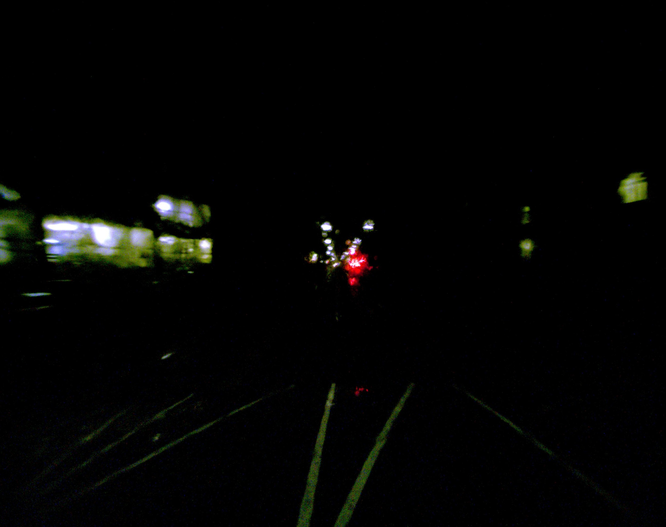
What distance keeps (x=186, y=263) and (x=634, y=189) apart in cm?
3288

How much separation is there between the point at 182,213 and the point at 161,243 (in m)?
6.33

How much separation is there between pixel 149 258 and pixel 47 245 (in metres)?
5.27

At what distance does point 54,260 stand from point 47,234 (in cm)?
227

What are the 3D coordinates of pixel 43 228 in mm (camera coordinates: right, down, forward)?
(-13408, -1740, 10765)

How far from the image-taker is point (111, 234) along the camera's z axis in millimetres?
17590

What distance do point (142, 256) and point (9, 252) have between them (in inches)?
212

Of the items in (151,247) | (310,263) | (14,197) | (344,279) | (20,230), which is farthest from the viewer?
(310,263)

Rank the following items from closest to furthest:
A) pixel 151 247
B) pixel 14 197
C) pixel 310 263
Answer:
pixel 14 197 < pixel 151 247 < pixel 310 263

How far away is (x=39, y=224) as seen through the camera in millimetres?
10682

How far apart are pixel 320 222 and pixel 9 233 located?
20405 mm

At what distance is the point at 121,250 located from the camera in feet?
48.2

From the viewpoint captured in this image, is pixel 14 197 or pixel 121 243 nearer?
pixel 14 197

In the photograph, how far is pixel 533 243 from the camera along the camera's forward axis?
2324 cm

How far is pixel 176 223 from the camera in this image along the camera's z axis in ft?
69.7

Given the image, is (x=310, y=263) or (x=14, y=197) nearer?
(x=14, y=197)

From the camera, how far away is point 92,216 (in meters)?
13.4

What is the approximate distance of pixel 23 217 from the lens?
38.2ft

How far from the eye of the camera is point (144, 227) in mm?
15677

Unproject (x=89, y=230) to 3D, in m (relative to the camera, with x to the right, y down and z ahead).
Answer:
(-16.70, -2.46, 15.97)

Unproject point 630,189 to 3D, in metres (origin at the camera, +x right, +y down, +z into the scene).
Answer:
(21.33, -5.53, 16.81)

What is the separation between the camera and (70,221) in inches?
500
